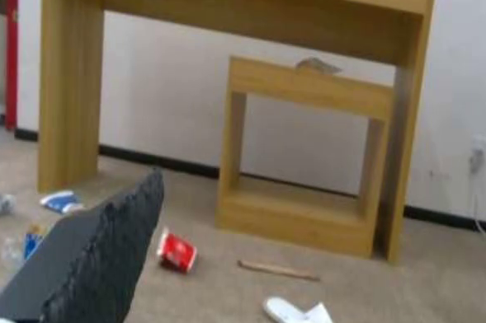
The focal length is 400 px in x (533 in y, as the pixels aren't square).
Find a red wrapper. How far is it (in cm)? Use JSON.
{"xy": [176, 255], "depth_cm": 111.7}
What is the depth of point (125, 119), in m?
2.093
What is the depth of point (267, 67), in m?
1.401
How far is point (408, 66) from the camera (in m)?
1.461
